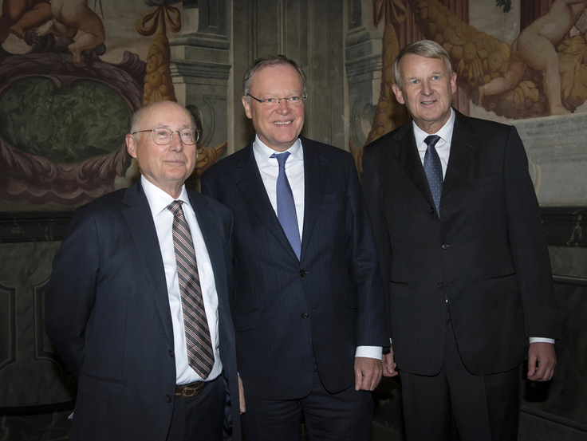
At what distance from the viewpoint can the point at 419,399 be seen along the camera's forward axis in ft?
8.59

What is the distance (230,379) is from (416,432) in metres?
0.94

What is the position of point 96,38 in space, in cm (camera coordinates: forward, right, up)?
(468, -157, 145)

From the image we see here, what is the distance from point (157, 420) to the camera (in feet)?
6.79

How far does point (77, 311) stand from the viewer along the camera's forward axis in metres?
2.12

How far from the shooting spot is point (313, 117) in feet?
18.2

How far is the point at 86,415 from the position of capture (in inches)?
81.2

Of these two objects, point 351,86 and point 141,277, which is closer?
point 141,277

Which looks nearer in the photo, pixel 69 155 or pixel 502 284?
pixel 502 284

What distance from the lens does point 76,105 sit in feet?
15.2

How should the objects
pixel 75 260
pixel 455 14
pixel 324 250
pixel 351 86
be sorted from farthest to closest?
pixel 351 86
pixel 455 14
pixel 324 250
pixel 75 260

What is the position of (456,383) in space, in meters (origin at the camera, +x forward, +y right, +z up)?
(2.54, 0.71, -0.70)

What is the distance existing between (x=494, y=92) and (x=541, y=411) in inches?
86.1

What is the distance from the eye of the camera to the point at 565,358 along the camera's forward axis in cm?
376

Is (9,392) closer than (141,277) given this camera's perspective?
No

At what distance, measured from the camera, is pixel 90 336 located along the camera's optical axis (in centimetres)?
215

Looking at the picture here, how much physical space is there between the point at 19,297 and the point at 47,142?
1.22 metres

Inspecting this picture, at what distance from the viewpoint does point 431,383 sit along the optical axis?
258 centimetres

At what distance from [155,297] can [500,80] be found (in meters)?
2.96

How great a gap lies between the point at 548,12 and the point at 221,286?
278 cm

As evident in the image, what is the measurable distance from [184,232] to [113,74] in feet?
9.77

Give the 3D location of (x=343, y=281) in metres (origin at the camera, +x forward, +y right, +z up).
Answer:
(2.55, 0.22, -0.27)

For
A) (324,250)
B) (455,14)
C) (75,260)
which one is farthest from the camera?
(455,14)
